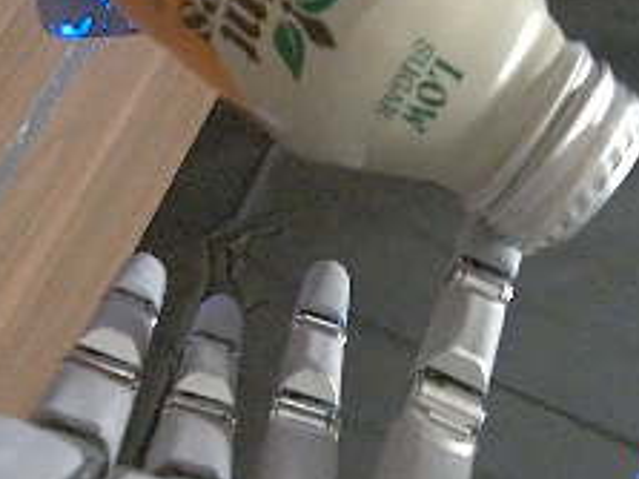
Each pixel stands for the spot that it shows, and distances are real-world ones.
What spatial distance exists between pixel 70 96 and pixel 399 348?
37.1 centimetres

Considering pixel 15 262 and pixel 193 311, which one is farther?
pixel 193 311

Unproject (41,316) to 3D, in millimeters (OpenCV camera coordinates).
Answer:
(-192, 53, 450)

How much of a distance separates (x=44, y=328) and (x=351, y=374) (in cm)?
27.8

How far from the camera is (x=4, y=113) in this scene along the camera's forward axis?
1.071 feet

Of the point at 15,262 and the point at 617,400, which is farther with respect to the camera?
the point at 617,400

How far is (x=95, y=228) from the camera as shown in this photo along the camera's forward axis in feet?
1.614

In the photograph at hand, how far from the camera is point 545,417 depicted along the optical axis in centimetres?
62.9

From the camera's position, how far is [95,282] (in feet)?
1.751

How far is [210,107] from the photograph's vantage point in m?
0.677

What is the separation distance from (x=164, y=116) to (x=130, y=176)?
0.057m

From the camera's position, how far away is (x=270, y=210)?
65.9 centimetres

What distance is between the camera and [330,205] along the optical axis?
0.673 meters

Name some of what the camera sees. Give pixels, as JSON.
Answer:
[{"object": "cap", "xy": [574, 130]}]

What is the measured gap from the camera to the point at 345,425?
59.0 cm

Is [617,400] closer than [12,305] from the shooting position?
No

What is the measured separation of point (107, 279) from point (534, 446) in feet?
1.427

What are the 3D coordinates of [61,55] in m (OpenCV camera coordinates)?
(-0.134, -0.084, 0.361)
